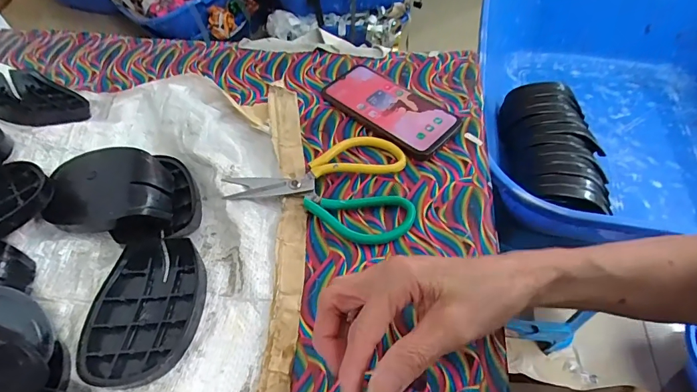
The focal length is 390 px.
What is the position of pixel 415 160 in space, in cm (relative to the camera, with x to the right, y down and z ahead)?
(7.2, -3.9, 42.8)

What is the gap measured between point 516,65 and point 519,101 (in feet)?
0.740

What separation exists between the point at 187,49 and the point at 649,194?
30.62 inches

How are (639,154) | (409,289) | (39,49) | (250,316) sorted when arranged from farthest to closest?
(639,154)
(39,49)
(250,316)
(409,289)

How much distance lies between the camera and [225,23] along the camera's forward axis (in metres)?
1.590

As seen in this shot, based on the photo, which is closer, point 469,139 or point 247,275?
point 247,275

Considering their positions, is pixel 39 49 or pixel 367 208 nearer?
pixel 367 208

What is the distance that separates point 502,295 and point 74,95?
21.61 inches

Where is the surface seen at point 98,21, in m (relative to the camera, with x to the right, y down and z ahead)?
(-1.412, -0.988, 2.225)

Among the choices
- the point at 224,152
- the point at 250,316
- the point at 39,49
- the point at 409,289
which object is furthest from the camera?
the point at 39,49

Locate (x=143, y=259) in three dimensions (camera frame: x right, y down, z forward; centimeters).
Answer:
(-18.7, 5.8, 35.8)

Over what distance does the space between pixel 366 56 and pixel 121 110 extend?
1.035 ft

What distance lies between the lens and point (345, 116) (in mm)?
477

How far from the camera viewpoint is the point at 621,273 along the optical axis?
0.946 feet

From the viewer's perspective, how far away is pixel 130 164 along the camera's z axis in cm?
39.4

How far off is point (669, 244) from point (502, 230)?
32.6cm

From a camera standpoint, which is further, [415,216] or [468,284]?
[415,216]

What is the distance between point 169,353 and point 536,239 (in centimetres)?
55.7

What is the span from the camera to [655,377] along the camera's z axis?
0.906 meters

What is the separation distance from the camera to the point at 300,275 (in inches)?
13.95

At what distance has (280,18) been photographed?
4.992ft

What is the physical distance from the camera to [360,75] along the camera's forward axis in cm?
50.5

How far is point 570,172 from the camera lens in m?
0.588
